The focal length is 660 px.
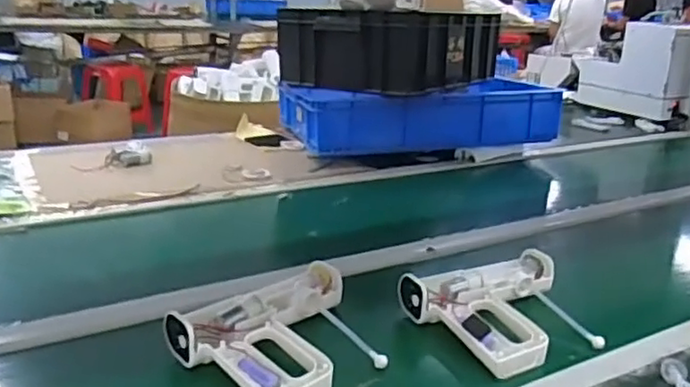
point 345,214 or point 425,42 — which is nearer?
point 345,214

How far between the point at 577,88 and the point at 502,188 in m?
0.83

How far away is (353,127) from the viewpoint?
1.38m

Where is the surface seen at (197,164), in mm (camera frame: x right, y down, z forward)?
(-304, -59, 1375)

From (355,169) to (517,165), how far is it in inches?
17.02

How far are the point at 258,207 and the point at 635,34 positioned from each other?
1.32 m

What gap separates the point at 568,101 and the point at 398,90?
39.17 inches

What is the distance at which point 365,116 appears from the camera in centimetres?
137.9

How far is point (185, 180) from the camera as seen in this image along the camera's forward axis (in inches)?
50.69

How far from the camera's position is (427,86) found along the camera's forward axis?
1371 millimetres

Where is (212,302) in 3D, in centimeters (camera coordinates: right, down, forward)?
(-14.8, 12.3, 74.6)

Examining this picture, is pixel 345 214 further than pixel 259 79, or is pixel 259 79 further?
pixel 259 79

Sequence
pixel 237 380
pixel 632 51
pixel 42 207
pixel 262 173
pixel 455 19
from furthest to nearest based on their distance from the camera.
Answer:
pixel 632 51 → pixel 455 19 → pixel 262 173 → pixel 42 207 → pixel 237 380

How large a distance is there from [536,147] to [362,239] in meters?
1.31

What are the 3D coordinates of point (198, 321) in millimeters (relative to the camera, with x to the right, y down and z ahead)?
(-158, 138, 718)

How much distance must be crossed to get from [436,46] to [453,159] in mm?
254

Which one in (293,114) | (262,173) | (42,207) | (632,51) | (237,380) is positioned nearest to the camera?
(237,380)

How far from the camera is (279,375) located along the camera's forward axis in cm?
63.5

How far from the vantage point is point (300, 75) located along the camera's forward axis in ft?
4.84

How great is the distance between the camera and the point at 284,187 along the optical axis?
4.069 feet

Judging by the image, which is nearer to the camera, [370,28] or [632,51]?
[370,28]

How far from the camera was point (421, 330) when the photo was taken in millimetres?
787

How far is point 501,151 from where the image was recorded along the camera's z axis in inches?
58.50
